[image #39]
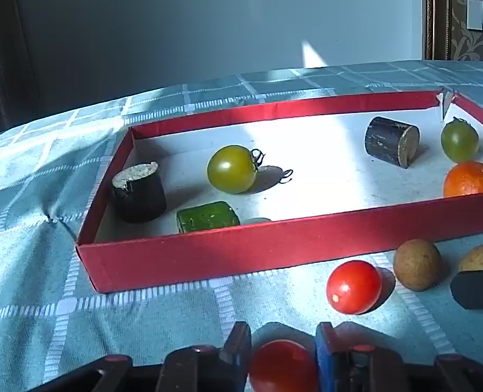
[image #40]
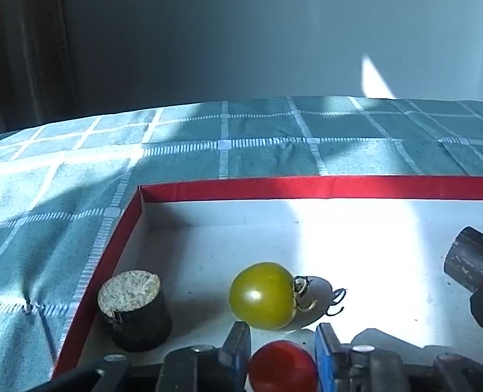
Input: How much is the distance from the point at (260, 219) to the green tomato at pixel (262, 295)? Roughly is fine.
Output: 4 inches
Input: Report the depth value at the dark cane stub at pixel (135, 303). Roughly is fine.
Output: 7 inches
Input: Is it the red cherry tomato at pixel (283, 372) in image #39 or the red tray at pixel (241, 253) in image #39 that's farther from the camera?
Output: the red tray
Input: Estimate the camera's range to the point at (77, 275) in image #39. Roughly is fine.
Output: 9 inches
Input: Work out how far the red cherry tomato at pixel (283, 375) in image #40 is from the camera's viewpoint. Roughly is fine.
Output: 5 inches
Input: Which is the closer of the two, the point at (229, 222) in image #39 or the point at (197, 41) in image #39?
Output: the point at (229, 222) in image #39
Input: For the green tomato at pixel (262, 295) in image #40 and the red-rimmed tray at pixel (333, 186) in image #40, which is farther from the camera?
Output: the red-rimmed tray
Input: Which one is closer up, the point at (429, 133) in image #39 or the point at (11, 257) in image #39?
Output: the point at (11, 257) in image #39
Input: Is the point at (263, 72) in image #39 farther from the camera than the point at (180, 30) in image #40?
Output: no
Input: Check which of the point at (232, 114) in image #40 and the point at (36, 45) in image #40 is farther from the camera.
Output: the point at (36, 45) in image #40
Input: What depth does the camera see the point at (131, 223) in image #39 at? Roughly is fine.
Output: 10 inches
